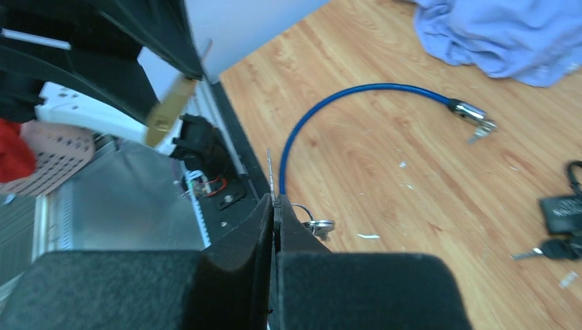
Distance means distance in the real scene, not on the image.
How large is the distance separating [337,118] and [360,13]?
11.57 inches

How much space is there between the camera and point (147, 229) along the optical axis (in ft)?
2.111

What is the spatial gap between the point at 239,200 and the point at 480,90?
0.486 metres

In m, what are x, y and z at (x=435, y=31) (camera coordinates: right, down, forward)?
(0.287, -0.255, 0.569)

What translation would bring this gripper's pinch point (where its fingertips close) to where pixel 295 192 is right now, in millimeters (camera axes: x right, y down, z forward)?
(19, 35, 408)

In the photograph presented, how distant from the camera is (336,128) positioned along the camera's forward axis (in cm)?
58.5

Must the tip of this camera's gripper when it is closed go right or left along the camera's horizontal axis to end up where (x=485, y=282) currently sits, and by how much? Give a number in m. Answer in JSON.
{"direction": "right", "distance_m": 0.275}

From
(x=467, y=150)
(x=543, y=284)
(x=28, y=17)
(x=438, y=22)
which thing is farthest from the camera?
(x=438, y=22)

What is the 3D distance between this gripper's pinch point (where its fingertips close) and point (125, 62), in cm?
19.0

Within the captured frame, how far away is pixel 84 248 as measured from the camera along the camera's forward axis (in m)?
0.689

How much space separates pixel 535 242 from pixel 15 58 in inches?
23.00

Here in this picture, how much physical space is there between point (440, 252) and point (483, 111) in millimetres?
240

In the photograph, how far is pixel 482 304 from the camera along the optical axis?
15.28 inches

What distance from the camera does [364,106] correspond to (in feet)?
1.917

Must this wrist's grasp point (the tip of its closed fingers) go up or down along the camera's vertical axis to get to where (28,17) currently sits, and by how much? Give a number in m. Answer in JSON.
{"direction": "up", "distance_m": 0.119}

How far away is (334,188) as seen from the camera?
0.532m

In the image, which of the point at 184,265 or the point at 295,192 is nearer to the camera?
the point at 184,265

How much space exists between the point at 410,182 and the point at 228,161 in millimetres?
357

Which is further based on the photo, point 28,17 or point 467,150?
point 467,150

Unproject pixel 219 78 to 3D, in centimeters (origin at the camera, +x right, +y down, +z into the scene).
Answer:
(-18.1, -22.5, 77.8)

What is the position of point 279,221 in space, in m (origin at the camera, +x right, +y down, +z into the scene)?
(-0.003, 0.021, 0.106)

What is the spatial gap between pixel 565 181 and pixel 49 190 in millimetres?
1122

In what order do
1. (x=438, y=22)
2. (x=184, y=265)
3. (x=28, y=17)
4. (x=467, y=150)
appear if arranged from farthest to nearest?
(x=438, y=22) > (x=467, y=150) > (x=28, y=17) > (x=184, y=265)

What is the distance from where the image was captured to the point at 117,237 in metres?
0.667

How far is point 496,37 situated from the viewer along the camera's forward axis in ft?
1.587

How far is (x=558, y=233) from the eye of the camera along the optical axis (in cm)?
38.1

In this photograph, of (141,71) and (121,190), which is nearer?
(141,71)
